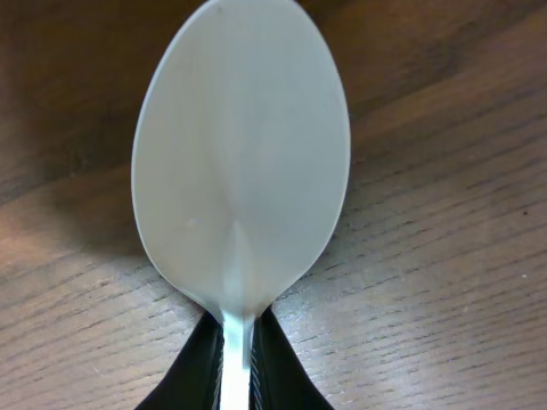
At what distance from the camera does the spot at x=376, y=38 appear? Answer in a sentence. I'd estimate 6.4 centimeters.
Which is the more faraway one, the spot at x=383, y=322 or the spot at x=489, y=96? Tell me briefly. The spot at x=383, y=322.
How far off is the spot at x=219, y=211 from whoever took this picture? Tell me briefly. Around 7.4 centimeters.
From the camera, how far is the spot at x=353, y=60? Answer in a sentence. It's 6.5 centimeters away.
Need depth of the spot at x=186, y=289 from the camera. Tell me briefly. Roughly 8.5 centimeters.
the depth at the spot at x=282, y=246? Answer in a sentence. It's roughly 8.0 centimeters from the lens.
